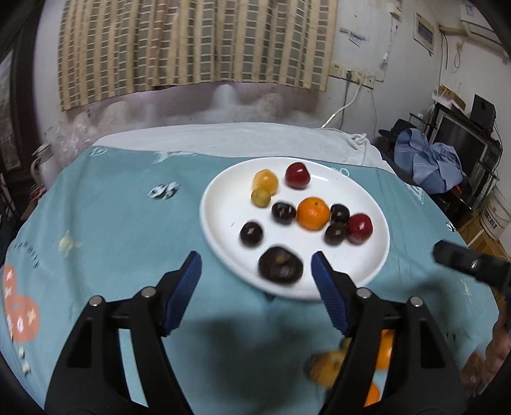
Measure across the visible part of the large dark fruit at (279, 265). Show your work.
Physical span ≈ 4.4 cm
Edges: (260, 256), (301, 276)
Span in the image = √((301 − 260)² + (276 − 256)²) = 46 px
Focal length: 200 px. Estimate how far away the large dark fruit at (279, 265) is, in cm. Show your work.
Depth = focal length × physical span ÷ span in the image = 200 × 4.4 ÷ 46 = 19.1 cm
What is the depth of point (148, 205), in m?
0.264
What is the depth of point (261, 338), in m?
0.149
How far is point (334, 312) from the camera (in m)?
0.073
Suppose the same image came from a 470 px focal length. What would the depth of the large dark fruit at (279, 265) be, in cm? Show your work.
Depth = focal length × physical span ÷ span in the image = 470 × 4.4 ÷ 46 = 45.0 cm
